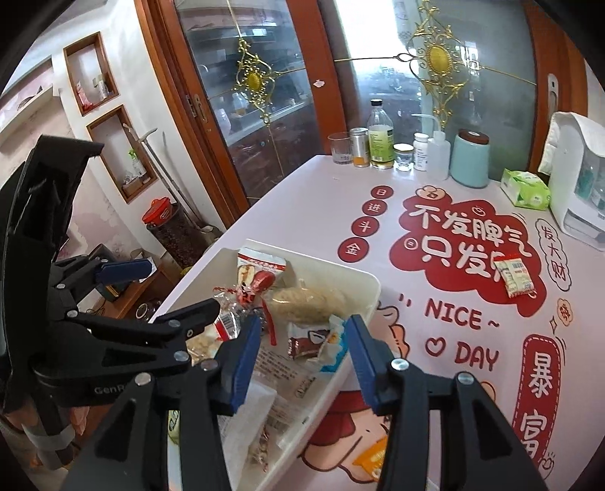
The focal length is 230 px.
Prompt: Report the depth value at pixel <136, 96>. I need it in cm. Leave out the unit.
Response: 85.6

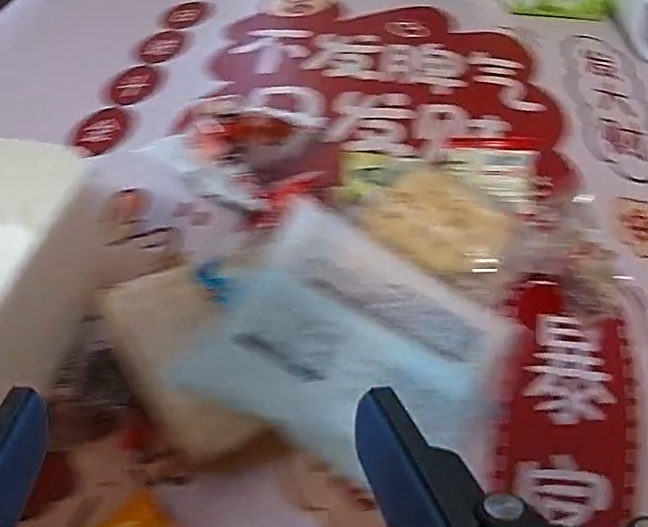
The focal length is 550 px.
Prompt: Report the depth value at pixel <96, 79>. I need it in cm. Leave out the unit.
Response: 47.8

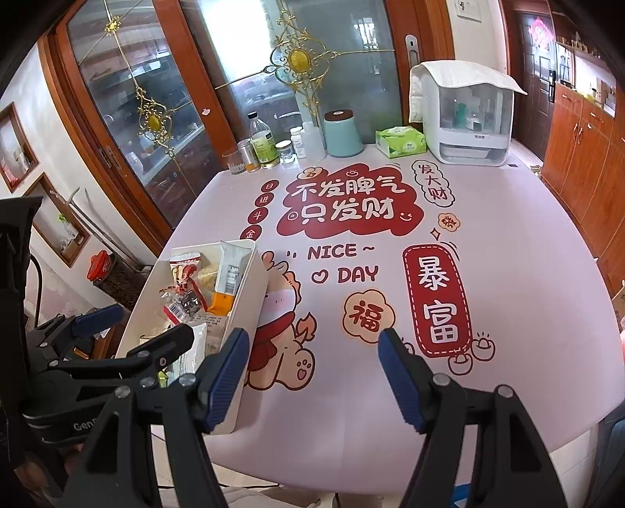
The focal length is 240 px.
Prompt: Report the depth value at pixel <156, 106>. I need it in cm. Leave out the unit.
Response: 63.8

